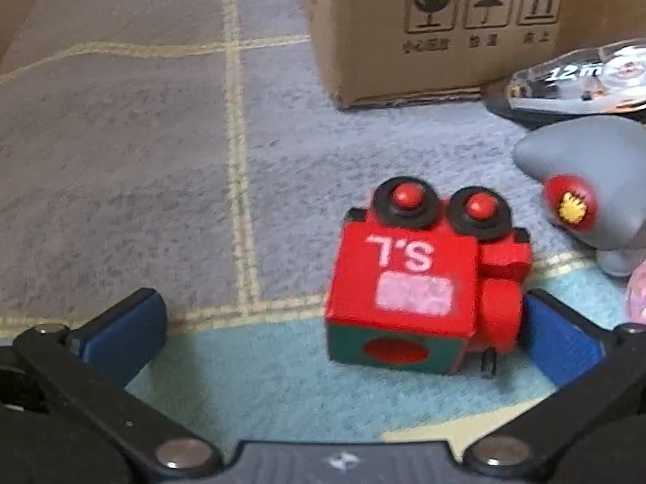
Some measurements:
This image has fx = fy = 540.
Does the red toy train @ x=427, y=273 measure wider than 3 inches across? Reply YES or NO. NO
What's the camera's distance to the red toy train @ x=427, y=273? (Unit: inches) Estimated at 5.1 inches.
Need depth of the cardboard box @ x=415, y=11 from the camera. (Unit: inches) Close to 7.6 inches.
